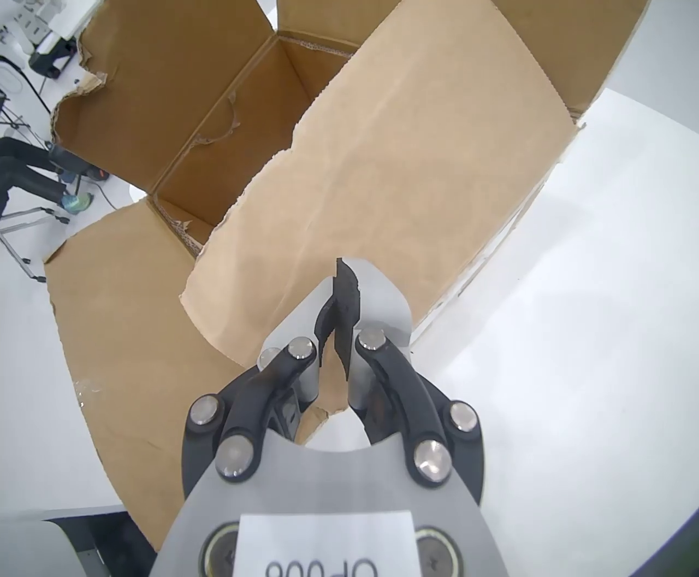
Question: Estimate depth: the spot at pixel (169,134).
Answer: 26.1 cm

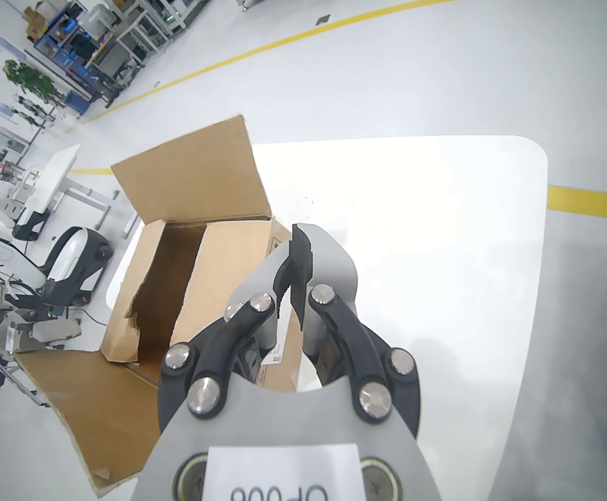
Question: Estimate depth: the spot at pixel (78,343).
Answer: 169.4 cm

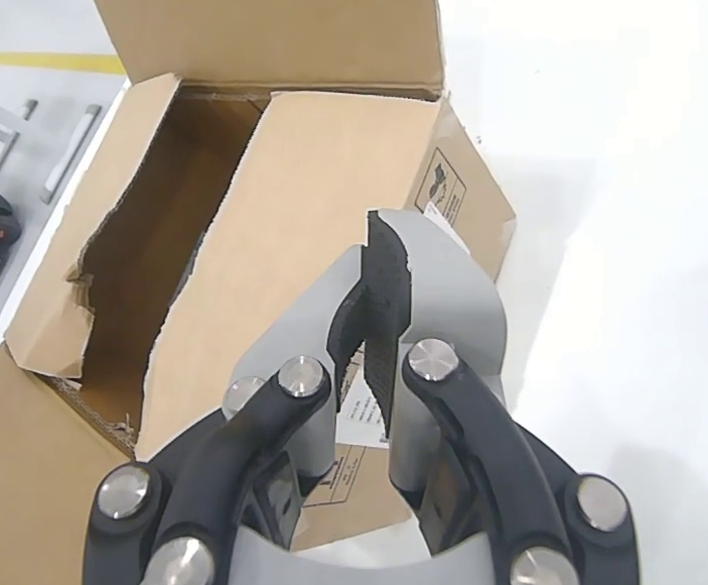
Question: Estimate depth: the spot at pixel (237,254).
Answer: 26.4 cm

